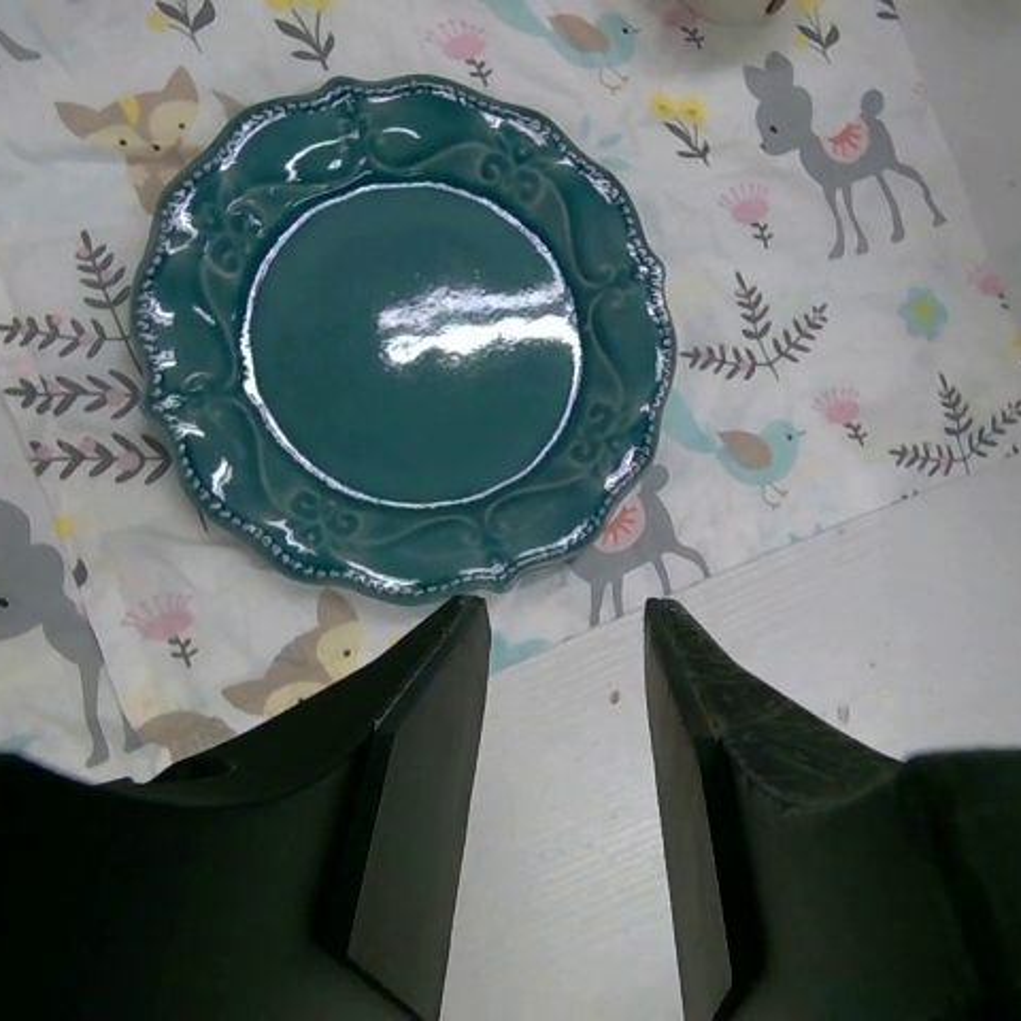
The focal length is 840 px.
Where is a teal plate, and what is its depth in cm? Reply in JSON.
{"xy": [405, 328], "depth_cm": 33.0}
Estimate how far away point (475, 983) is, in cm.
33.0
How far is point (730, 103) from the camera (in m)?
0.377
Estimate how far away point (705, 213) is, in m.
0.370
